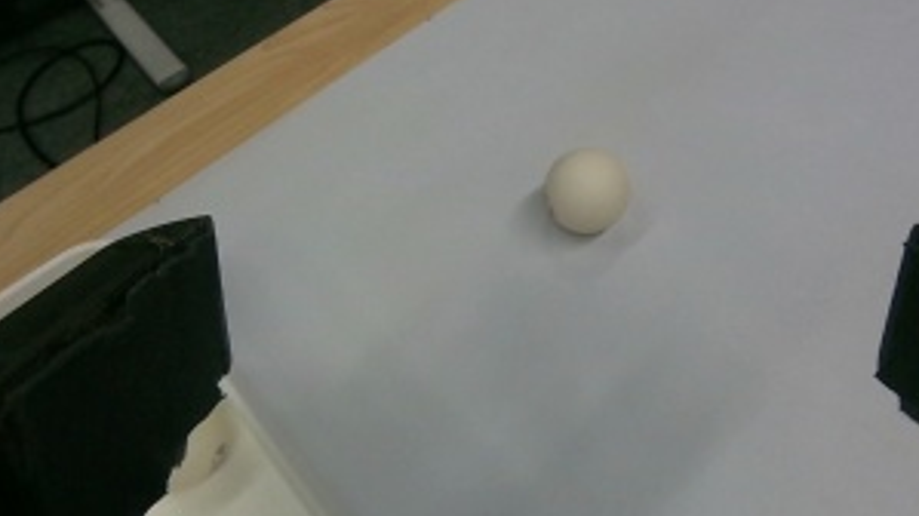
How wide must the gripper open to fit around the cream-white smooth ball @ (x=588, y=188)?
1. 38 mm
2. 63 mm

1.

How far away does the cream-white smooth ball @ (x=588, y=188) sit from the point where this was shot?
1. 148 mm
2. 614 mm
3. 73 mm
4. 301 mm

4.

